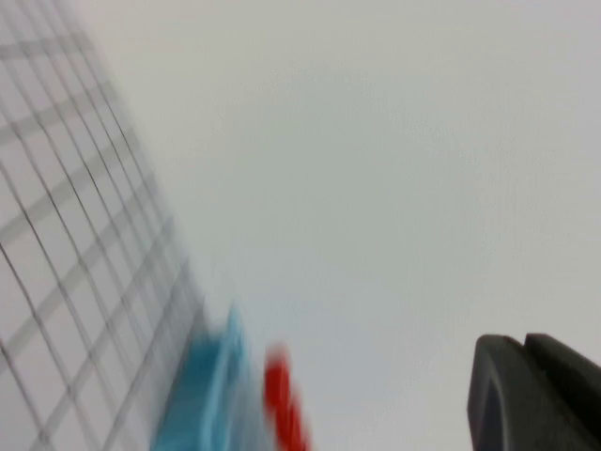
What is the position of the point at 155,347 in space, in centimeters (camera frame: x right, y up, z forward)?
(-12.2, -9.7, 47.6)

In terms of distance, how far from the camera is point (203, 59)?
620 millimetres

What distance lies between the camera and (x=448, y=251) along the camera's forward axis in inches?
26.94

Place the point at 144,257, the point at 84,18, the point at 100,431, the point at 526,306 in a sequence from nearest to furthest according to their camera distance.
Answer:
the point at 100,431
the point at 144,257
the point at 84,18
the point at 526,306

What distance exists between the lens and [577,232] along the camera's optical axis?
26.53 inches

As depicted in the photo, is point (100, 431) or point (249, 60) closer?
point (100, 431)

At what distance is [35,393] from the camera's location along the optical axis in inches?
12.01

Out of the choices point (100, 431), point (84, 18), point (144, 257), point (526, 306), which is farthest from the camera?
point (526, 306)

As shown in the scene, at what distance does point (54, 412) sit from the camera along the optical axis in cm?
31.8

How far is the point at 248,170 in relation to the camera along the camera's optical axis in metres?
0.657

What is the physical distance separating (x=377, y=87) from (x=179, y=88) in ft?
0.710

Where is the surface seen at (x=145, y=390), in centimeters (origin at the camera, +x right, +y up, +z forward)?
(-11.9, -12.1, 43.4)

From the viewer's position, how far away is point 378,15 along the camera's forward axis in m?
0.609

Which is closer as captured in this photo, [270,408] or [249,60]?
[270,408]

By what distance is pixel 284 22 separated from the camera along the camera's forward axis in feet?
2.001

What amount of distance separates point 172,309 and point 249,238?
165 mm

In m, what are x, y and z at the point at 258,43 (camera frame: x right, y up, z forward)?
(-0.048, 0.201, 0.616)

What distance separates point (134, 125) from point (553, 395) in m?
0.599

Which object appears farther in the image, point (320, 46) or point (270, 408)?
point (320, 46)

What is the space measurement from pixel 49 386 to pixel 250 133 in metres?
0.388

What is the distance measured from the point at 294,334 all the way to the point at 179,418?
274 mm

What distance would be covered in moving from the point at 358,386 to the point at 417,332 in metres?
0.106

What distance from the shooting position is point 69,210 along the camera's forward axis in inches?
16.08
